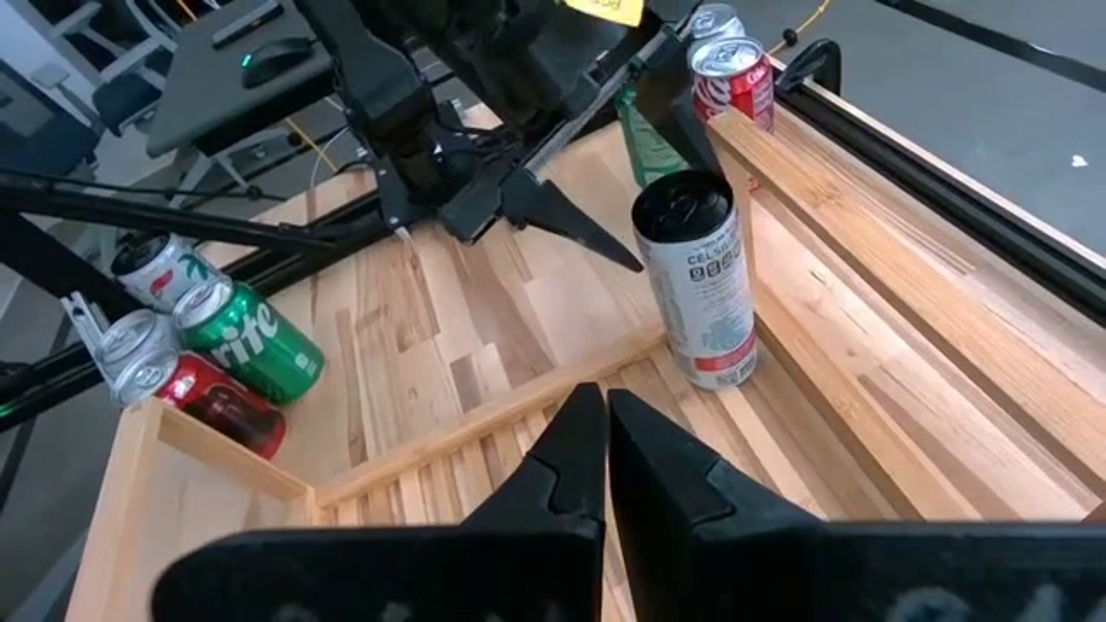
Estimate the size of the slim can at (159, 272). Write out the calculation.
Physical span ≈ 5.8 cm
Opposite edges: (136, 296), (188, 245)
Span in pixels = √((188 − 136)² + (296 − 245)²) = 73 px
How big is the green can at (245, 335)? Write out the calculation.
Physical span ≈ 12.9 cm
Opposite edges: (185, 295), (314, 381)
Span in pixels = √((314 − 185)² + (381 − 295)²) = 155 px
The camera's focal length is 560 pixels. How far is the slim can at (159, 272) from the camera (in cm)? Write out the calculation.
Distance = focal length × physical span ÷ span in pixels = 560 × 5.8 ÷ 73 = 44.5 cm
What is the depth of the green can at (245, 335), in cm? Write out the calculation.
Distance = focal length × physical span ÷ span in pixels = 560 × 12.9 ÷ 155 = 46.6 cm
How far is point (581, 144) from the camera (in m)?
0.641
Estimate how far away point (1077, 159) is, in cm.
139.9
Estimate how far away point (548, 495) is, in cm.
6.4
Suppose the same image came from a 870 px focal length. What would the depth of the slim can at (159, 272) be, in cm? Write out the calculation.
Distance = focal length × physical span ÷ span in pixels = 870 × 5.8 ÷ 73 = 69.1 cm
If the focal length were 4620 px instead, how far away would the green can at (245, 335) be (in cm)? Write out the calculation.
Distance = focal length × physical span ÷ span in pixels = 4620 × 12.9 ÷ 155 = 384.5 cm
